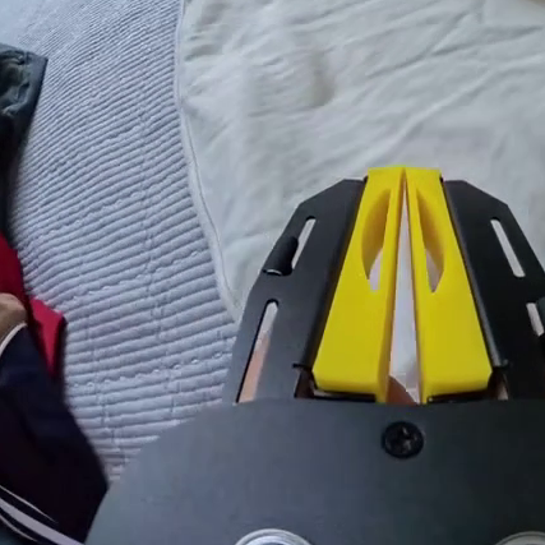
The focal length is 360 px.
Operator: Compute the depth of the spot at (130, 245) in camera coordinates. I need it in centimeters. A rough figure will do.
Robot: The spot at (130, 245) sits about 28 cm away.
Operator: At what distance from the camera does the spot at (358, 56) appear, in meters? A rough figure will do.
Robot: Close to 0.23 m.
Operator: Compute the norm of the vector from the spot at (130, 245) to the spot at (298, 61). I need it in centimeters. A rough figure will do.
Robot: My estimate is 19 cm.
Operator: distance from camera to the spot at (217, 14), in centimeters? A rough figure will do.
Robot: It's about 29 cm away.
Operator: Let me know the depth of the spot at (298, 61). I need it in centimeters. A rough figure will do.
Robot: Roughly 25 cm.
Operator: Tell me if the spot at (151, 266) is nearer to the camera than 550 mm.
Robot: Yes
